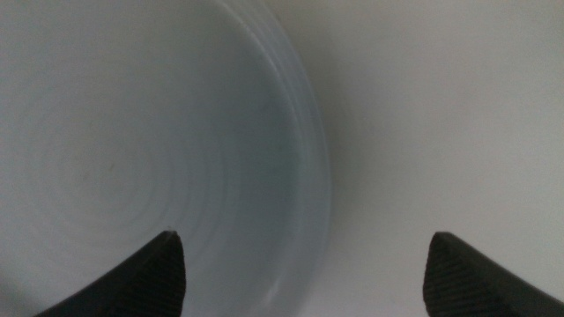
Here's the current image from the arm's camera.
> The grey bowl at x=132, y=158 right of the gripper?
no
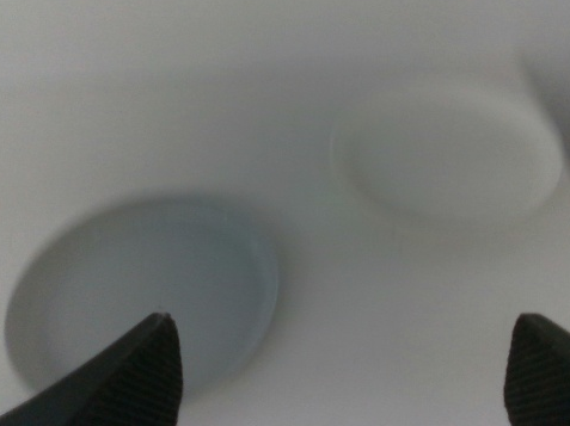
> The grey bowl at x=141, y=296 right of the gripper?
no
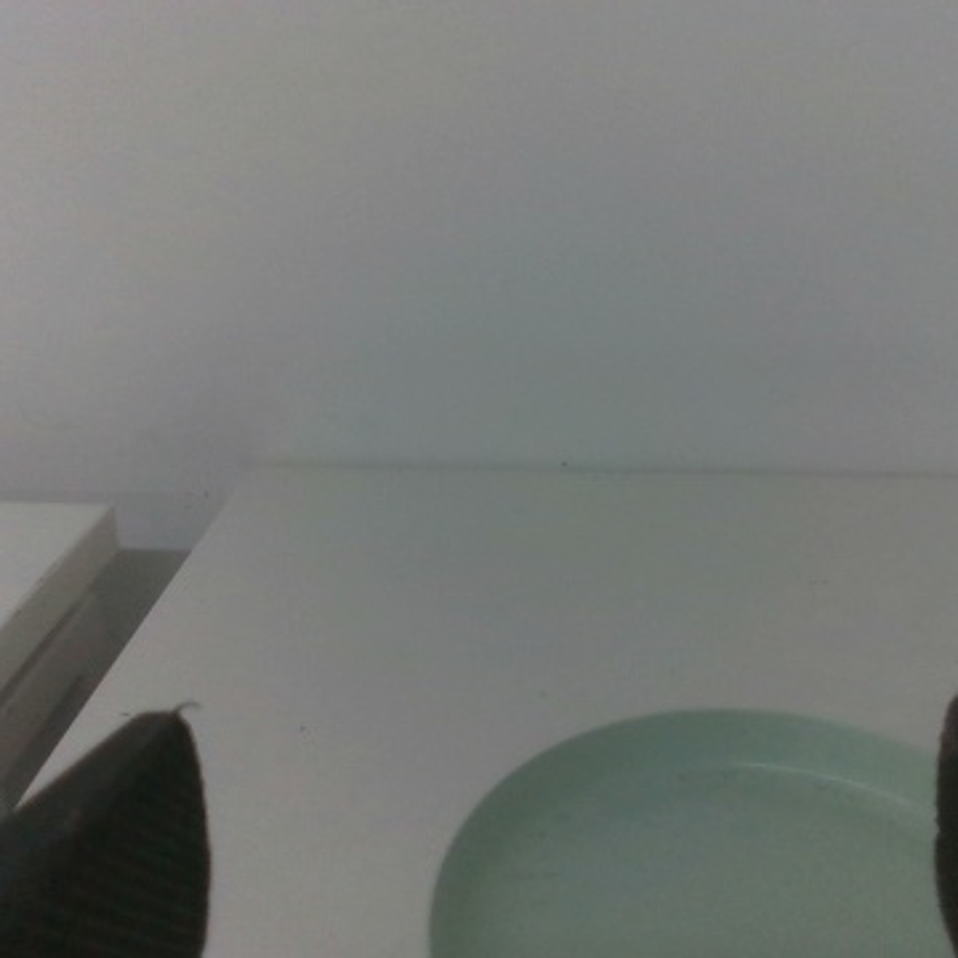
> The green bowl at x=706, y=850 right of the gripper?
yes
